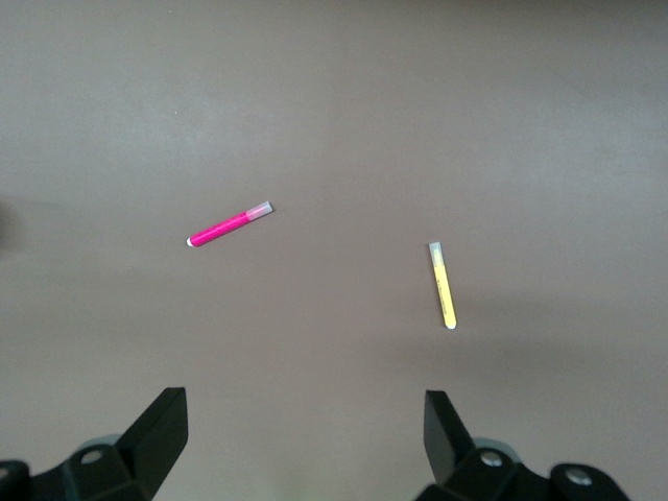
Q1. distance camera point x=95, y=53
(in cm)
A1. 55.6 cm

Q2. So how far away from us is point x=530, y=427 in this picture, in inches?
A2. 24.9 in

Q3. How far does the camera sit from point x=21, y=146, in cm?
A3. 57.6 cm

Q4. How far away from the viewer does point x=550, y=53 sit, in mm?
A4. 552 mm

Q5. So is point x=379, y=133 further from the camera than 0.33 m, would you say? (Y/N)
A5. Y

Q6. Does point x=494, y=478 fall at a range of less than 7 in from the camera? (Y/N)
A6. Y

